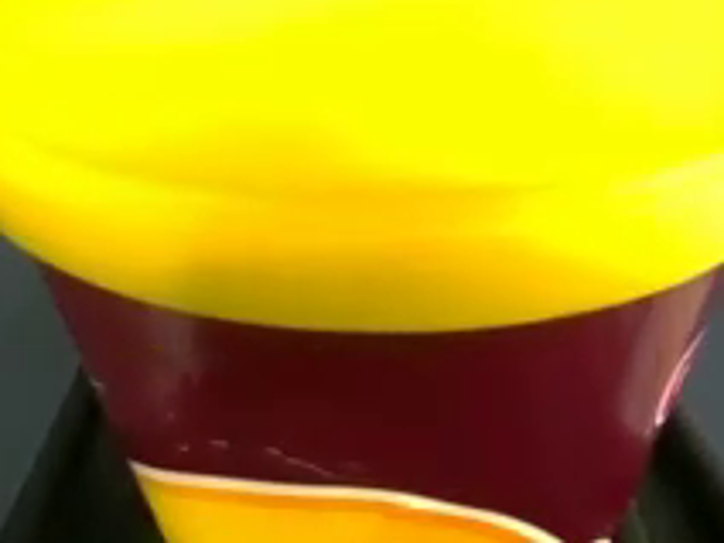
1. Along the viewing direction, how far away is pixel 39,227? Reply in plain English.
In this image, the depth of pixel 39,227 is roughly 0.058 metres.
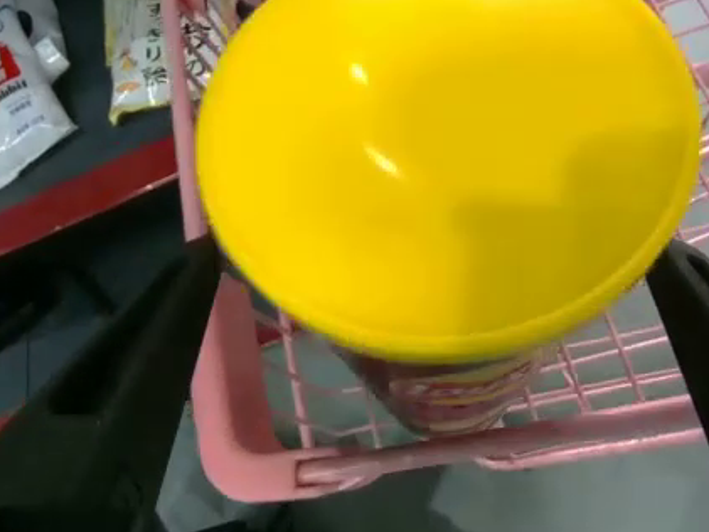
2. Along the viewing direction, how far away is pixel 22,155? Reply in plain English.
In this image, the depth of pixel 22,155 is roughly 0.552 metres.
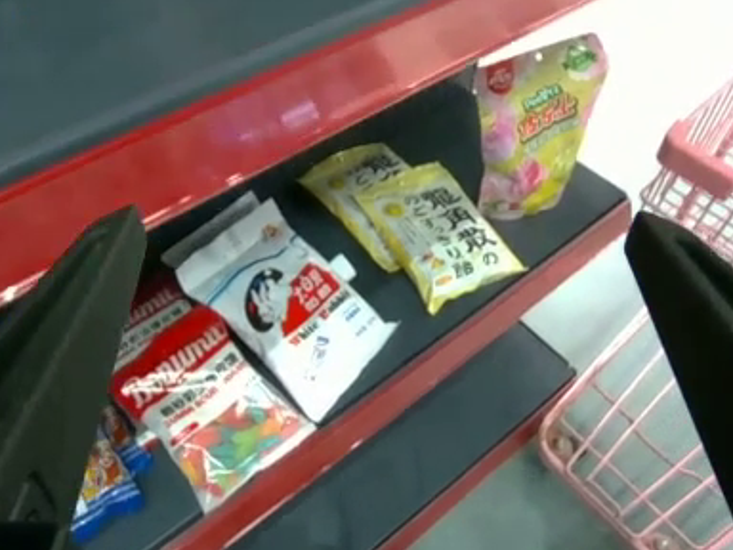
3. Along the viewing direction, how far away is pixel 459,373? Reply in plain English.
In this image, the depth of pixel 459,373 is roughly 1.049 metres.
